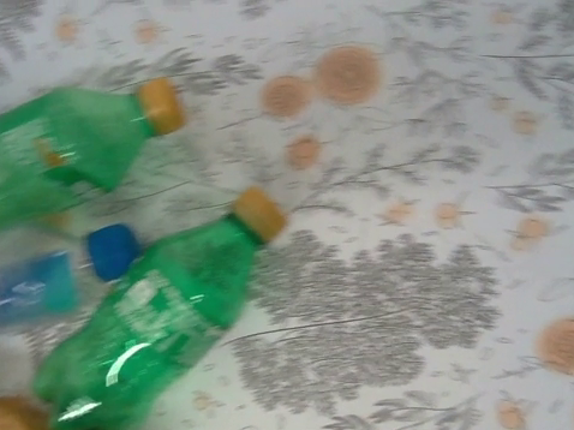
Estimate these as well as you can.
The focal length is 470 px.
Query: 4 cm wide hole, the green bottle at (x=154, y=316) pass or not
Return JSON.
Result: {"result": false}
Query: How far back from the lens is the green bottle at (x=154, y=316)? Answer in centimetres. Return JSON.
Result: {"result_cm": 22.8}
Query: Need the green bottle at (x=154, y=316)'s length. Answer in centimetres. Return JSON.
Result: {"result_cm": 14.8}
